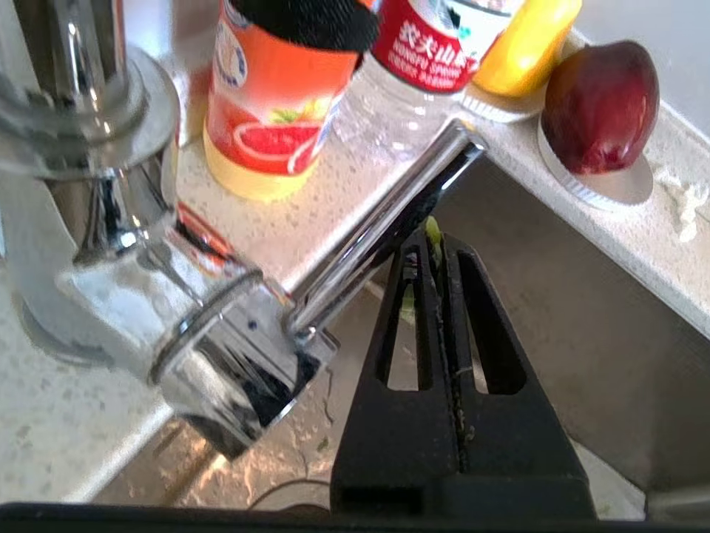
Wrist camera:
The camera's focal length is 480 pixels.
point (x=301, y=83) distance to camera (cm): 20.2
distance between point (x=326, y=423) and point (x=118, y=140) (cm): 34.9
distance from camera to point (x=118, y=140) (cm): 12.5
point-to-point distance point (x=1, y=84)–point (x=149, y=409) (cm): 12.9
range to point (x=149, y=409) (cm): 19.7
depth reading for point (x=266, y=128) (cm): 21.7
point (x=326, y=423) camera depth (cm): 42.8
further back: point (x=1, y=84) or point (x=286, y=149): point (x=286, y=149)
